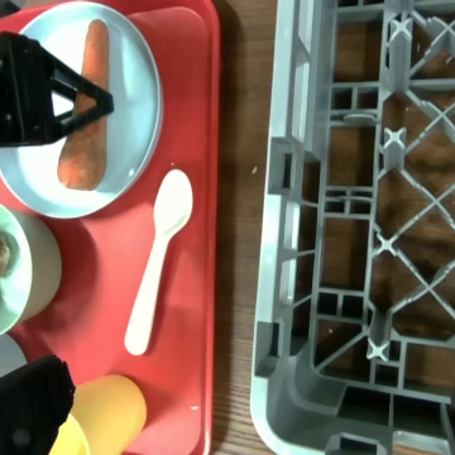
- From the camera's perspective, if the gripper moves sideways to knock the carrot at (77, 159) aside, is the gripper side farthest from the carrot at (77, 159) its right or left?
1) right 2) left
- 1
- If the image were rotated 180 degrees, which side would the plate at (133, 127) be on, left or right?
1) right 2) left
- 1
